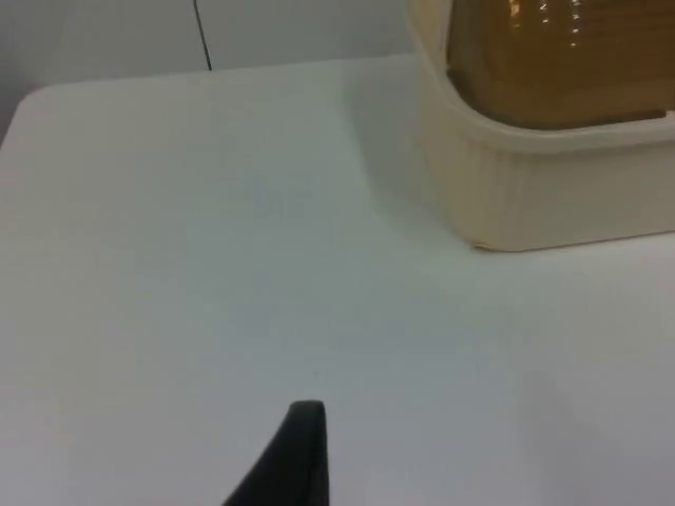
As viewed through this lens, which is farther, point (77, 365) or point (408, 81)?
point (408, 81)

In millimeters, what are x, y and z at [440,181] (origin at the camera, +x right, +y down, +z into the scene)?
(87, -73, 568)

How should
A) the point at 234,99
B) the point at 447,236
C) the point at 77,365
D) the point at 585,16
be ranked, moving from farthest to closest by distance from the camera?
1. the point at 234,99
2. the point at 447,236
3. the point at 77,365
4. the point at 585,16

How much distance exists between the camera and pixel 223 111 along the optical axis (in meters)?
0.704

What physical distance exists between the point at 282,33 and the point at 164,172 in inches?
8.85

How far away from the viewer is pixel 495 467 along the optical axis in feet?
1.348

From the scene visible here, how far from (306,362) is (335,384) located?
29mm

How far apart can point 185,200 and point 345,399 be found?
0.263 m

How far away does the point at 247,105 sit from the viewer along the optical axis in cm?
71.0

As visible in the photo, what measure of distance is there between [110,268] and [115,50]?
1.023 feet

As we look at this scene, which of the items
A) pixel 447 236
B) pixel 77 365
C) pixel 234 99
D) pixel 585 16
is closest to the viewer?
pixel 585 16

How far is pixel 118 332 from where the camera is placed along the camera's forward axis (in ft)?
1.634

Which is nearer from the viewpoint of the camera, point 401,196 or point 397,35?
point 401,196

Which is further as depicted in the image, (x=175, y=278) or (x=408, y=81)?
(x=408, y=81)

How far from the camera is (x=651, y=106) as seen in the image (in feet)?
1.470

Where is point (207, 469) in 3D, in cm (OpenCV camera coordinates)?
(-8.6, 13.2, 41.7)

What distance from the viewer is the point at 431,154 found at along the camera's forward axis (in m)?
0.584

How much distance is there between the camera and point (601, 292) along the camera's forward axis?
507 mm

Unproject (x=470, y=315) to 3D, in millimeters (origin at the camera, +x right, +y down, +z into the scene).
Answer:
(99, 39, 496)

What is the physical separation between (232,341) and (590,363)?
26.0cm

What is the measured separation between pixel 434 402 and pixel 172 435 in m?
0.178

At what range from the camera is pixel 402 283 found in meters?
0.522

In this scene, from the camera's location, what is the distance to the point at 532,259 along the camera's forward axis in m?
0.534
